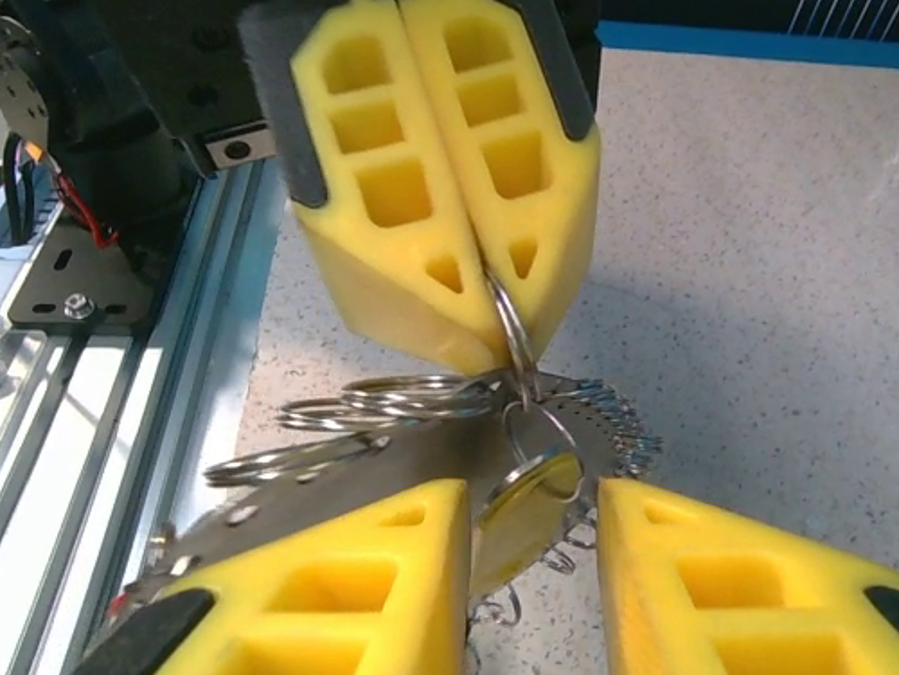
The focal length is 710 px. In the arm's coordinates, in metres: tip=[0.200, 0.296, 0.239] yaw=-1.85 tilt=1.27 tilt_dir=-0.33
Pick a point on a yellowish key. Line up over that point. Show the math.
Yellowish key: at (538, 506)
Spot straight below the gripper: (508, 593)
Gap right in the picture ≈ 0.004 m
Gap up in the picture ≈ 0.009 m
Picture right, in the arm's axes = (cos(yaw), sin(yaw)) = (cos(-1.85), sin(-1.85)) = (-0.276, -0.961)
Picture up, in the arm's axes = (-sin(yaw), cos(yaw)) = (0.961, -0.276)
Move = gap right * picture right + gap up * picture up = 0.004 * (-0.276, -0.961) + 0.009 * (0.961, -0.276) = (0.008, -0.006) m
Goal = tip + move = (0.200, 0.296) + (0.008, -0.006) = (0.208, 0.290) m
Distance to move = sqrt(0.008^2 + (-0.006)^2) = 0.010 m
Lined up already (within 0.02 m)? 0.010 < 0.02, so yes
